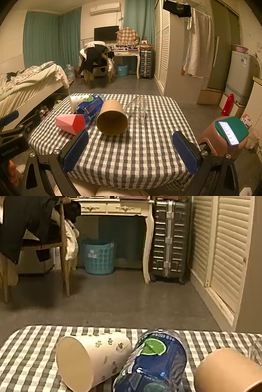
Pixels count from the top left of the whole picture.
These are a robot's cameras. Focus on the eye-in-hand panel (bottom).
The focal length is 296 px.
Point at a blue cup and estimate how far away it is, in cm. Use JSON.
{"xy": [154, 369], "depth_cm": 30.3}
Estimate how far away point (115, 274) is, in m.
2.718
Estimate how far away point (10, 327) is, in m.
1.717
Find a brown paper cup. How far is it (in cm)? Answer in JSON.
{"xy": [242, 388], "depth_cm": 25.1}
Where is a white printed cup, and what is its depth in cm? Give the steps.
Position in the image: (89, 362)
Edges: (92, 335), (97, 385)
Span in the image = sqrt((97 - 92)^2 + (385 - 335)^2) = 50 px
Physical span: about 6.1 cm
Depth = focal length * physical span / span in the image = 296 * 6.1 / 50 = 36.1 cm
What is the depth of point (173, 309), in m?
1.987
